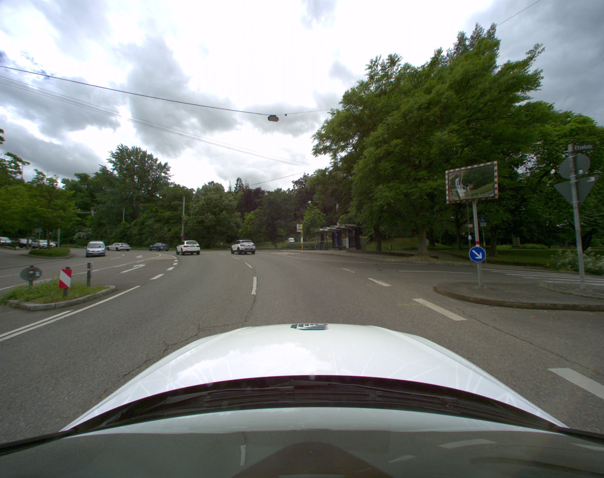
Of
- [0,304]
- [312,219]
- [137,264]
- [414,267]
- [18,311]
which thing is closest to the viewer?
[18,311]

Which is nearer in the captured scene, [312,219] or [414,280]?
[414,280]

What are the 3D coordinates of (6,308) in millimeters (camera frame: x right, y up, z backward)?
(-7226, -1685, -5456)

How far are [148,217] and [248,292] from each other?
5731 cm

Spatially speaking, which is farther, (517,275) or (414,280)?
(517,275)

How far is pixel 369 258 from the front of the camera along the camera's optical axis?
15960 millimetres

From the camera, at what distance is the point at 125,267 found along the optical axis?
1449 centimetres

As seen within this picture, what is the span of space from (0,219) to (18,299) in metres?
44.5

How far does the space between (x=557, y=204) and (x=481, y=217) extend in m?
3.96

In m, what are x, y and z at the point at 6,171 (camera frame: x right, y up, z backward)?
(-24.28, 5.30, -18.28)

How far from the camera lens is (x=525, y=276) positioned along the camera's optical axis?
916cm

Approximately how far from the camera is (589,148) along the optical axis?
5700mm

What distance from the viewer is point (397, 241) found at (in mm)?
44688

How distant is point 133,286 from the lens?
8.14m

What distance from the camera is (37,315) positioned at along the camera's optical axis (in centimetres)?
550

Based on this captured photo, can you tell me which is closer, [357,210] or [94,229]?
[357,210]

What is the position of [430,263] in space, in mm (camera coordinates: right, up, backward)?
(7215, -1465, -13066)

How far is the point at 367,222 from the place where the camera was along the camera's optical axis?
1531 centimetres

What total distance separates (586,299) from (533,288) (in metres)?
1.03

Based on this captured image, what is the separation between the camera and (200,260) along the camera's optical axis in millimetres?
17728

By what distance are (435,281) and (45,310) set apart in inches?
430

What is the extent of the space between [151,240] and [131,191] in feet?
44.0

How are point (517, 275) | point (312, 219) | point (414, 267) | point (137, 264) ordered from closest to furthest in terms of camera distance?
point (517, 275) → point (414, 267) → point (137, 264) → point (312, 219)
